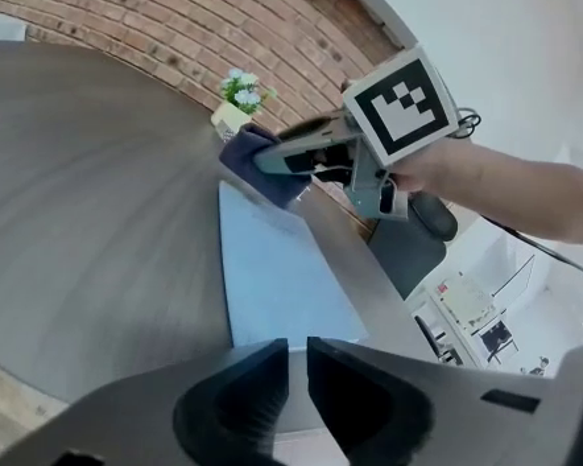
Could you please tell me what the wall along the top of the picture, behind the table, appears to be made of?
It appears to be made of brick.
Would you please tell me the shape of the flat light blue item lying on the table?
It is rectangular, though it looks slanted from this angle.
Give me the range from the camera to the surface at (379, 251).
90.3 cm
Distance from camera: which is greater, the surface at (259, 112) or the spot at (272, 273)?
the surface at (259, 112)
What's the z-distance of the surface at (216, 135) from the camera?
44.3 cm
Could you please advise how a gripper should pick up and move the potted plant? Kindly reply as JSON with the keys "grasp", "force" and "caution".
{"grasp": "Hold the pot by its sides, below the flowers", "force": "gentle but secure", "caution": "Keep it upright and avoid squeezing the flowers or leaves"}
